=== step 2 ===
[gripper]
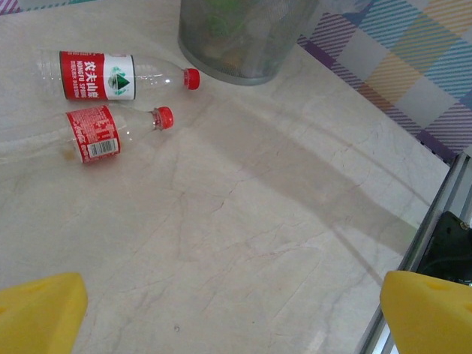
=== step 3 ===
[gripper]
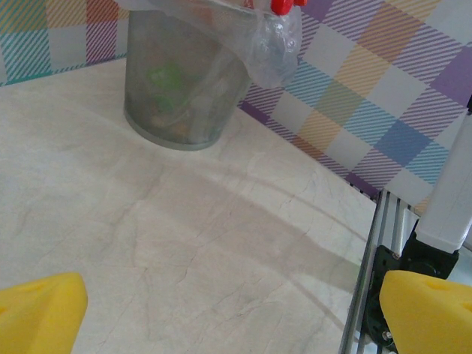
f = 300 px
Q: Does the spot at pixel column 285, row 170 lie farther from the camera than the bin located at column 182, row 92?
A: yes
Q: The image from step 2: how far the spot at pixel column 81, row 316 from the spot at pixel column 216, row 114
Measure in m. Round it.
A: approximately 0.42m
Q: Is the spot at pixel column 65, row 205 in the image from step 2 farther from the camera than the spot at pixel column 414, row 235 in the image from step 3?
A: no
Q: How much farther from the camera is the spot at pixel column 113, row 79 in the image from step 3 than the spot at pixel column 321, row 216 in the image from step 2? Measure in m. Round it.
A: 0.22m
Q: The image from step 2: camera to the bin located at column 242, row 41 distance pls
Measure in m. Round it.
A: approximately 0.47m
